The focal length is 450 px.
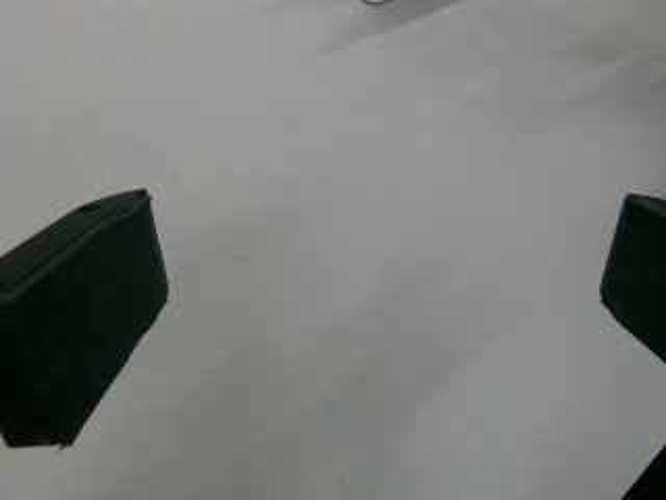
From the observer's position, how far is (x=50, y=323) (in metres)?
0.065

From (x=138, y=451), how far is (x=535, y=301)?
0.165 m

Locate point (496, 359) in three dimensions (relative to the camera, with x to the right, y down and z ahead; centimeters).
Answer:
(6.6, 4.4, 17.8)

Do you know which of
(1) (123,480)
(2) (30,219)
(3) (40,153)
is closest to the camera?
(1) (123,480)

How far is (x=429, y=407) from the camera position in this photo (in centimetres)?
16.6

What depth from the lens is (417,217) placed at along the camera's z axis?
0.216 metres

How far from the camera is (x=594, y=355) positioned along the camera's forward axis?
0.592ft

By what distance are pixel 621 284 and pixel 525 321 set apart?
107 millimetres

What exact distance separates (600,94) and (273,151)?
211 mm

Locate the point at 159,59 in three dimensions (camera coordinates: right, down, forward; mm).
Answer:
(-102, -112, 271)

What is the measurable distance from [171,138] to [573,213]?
20.8cm

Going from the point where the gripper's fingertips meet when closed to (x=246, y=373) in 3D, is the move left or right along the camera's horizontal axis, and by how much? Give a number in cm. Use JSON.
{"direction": "left", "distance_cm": 4.3}

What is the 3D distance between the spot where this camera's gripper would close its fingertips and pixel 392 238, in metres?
0.102

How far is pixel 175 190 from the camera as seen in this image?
0.712 ft

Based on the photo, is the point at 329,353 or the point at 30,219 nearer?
the point at 329,353

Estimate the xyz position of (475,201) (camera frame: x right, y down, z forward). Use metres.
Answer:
(0.072, -0.025, 0.224)

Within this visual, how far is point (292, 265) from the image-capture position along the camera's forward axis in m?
0.198

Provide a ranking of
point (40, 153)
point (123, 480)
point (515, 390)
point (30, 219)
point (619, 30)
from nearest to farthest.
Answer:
point (123, 480) → point (515, 390) → point (30, 219) → point (40, 153) → point (619, 30)

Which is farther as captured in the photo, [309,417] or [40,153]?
[40,153]

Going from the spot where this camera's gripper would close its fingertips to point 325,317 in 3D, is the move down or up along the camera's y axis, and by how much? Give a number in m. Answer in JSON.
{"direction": "down", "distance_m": 0.032}

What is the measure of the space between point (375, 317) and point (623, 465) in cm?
10.5

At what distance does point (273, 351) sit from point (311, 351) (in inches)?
0.57

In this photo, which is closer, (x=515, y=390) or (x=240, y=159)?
(x=515, y=390)

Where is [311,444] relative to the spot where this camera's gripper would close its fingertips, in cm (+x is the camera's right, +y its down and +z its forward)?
(-1.8, 7.2, 5.0)

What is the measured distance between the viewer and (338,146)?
23.9 centimetres

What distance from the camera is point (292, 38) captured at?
29.1 centimetres

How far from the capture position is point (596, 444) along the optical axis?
0.161 meters
